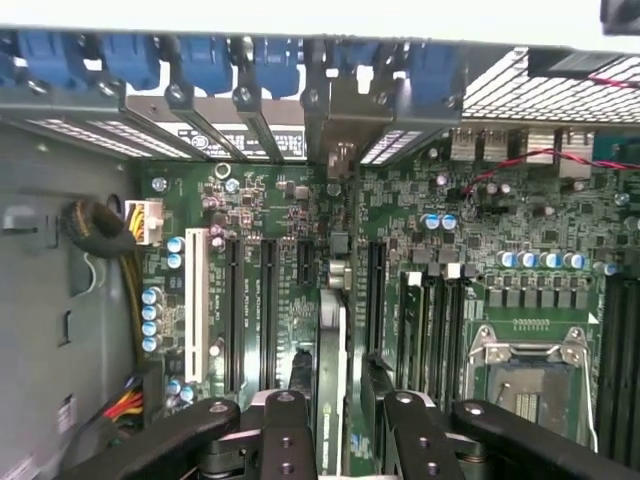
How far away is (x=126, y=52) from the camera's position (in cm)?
10.1

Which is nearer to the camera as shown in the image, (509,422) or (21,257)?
(509,422)

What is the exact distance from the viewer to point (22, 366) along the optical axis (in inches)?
5.72

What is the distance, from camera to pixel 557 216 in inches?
9.05

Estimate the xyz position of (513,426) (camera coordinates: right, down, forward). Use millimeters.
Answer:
(45, 42, 90)

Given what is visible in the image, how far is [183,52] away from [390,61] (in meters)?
0.056

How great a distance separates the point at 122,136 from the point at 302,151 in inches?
3.07

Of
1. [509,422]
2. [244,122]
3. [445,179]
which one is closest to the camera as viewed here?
[509,422]

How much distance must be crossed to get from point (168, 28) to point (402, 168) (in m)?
0.171

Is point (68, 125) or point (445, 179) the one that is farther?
point (445, 179)

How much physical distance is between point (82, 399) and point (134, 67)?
0.514 feet

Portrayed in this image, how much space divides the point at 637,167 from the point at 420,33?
211mm

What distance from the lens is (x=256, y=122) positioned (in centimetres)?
13.3

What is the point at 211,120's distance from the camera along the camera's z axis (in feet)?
0.437

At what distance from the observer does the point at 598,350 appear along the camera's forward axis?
235mm

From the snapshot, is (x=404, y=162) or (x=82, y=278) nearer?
(x=82, y=278)

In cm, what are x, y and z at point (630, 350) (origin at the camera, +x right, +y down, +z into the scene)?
(18.8, 6.4, 23.5)

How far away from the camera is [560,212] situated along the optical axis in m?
0.230

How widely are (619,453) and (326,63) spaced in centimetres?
28.4

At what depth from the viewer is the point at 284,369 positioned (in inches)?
9.10

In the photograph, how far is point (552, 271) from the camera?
0.761 ft

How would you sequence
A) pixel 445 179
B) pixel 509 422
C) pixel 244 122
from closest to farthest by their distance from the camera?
pixel 509 422
pixel 244 122
pixel 445 179

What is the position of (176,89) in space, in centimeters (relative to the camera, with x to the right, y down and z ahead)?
(-4.2, -4.5, 11.4)
